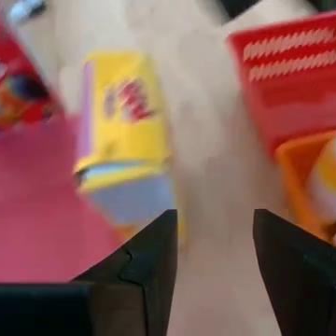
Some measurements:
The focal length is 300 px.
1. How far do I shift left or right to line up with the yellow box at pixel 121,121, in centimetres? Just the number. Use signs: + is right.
-3.8
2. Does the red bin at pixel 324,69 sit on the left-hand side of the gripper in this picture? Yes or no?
No
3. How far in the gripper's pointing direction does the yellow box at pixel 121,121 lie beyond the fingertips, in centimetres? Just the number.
3.2
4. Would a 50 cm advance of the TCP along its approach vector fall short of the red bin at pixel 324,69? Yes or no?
No
